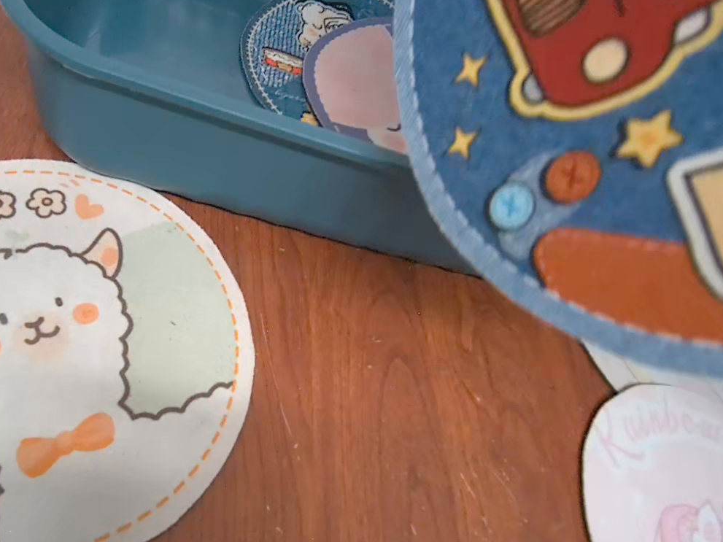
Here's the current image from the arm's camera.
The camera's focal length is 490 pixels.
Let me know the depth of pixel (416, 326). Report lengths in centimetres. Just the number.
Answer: 27.0
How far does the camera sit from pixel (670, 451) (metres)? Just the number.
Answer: 0.307
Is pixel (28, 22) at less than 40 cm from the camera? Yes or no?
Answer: Yes
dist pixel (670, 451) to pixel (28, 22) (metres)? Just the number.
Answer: 0.359
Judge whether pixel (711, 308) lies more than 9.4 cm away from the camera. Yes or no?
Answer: Yes
